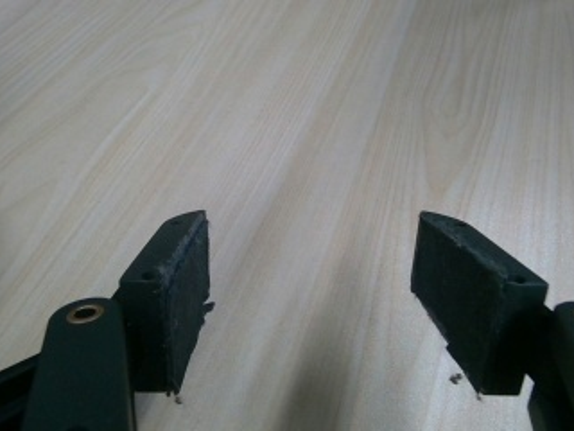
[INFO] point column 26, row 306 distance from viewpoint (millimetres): 146
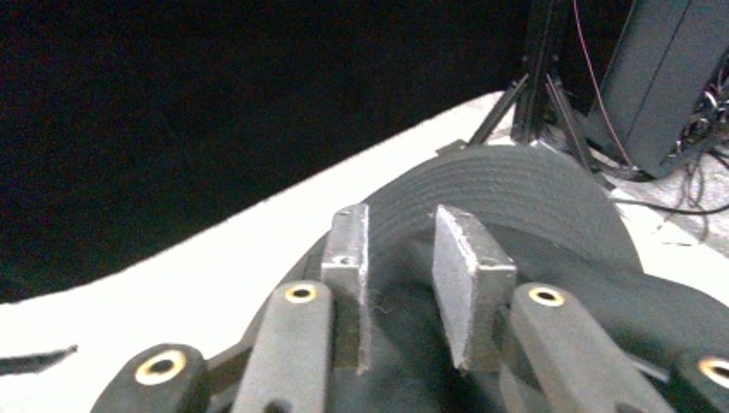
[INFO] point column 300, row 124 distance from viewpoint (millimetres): 1093
